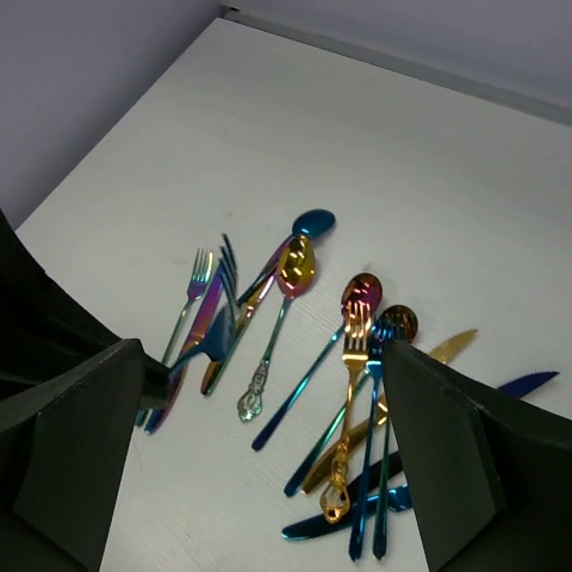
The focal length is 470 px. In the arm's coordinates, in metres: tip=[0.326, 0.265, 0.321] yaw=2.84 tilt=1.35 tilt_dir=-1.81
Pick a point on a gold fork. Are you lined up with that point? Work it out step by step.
Gold fork: at (353, 358)
Where the gripper would land, going straight down: (363, 465)
Gap right in the image ≈ -0.001 m
Gap up in the image ≈ 0.100 m
Image right, in the arm's axes = (cos(yaw), sin(yaw)) = (cos(2.84), sin(2.84)) = (-0.955, 0.297)
Image up, in the arm's axes = (-sin(yaw), cos(yaw)) = (-0.297, -0.955)
Move = gap right · image right + gap up · image up = -0.001 · (-0.955, 0.297) + 0.100 · (-0.297, -0.955) = (-0.029, -0.096) m
Target = tip + move = (0.326, 0.265) + (-0.029, -0.096) = (0.297, 0.169) m
Length of the move = √((-0.029)² + (-0.096)²) = 0.100 m
Lined up (within 0.02 m)? 0.100 ≥ 0.02, so no
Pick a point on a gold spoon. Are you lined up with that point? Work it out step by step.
Gold spoon: at (296, 265)
Where the gripper would land, going straight down: (363, 465)
Gap right in the image ≈ -0.050 m
Gap up in the image ≈ 0.200 m
Image right, in the arm's axes = (cos(yaw), sin(yaw)) = (cos(2.84), sin(2.84)) = (-0.955, 0.297)
Image up, in the arm's axes = (-sin(yaw), cos(yaw)) = (-0.297, -0.955)
Move = gap right · image right + gap up · image up = -0.050 · (-0.955, 0.297) + 0.200 · (-0.297, -0.955) = (-0.012, -0.206) m
Target = tip + move = (0.326, 0.265) + (-0.012, -0.206) = (0.314, 0.059) m
Length of the move = √((-0.012)² + (-0.206)²) = 0.206 m
Lined up (within 0.02 m)? 0.206 ≥ 0.02, so no
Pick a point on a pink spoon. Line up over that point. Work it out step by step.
Pink spoon: at (361, 288)
Where the gripper would land, going straight down: (363, 465)
Gap right in the image ≈ 0.016 m
Gap up in the image ≈ 0.162 m
Image right, in the arm's axes = (cos(yaw), sin(yaw)) = (cos(2.84), sin(2.84)) = (-0.955, 0.297)
Image up, in the arm's axes = (-sin(yaw), cos(yaw)) = (-0.297, -0.955)
Move = gap right · image right + gap up · image up = 0.016 · (-0.955, 0.297) + 0.162 · (-0.297, -0.955) = (-0.063, -0.150) m
Target = tip + move = (0.326, 0.265) + (-0.063, -0.150) = (0.263, 0.115) m
Length of the move = √((-0.063)² + (-0.150)²) = 0.163 m
Already lined up (within 0.02 m)? 0.163 ≥ 0.02, so no
